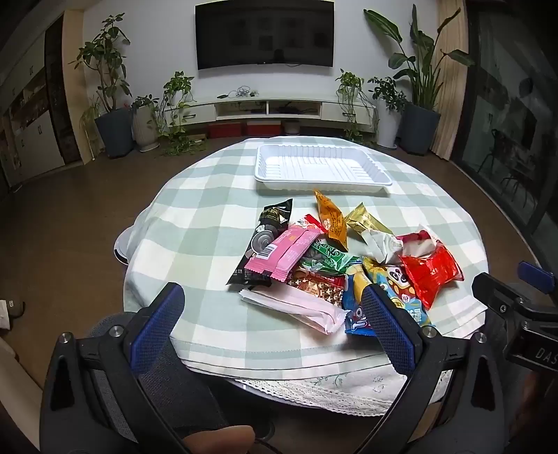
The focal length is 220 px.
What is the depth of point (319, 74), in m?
1.98
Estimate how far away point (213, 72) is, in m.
1.96
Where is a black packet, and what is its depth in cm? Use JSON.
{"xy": [274, 218], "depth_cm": 31.9}
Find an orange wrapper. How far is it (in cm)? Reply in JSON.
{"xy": [332, 218], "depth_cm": 34.8}
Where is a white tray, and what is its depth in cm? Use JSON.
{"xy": [326, 167], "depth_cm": 53.5}
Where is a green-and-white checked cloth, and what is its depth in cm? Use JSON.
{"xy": [190, 238], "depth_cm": 33.4}
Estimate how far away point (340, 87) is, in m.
1.96
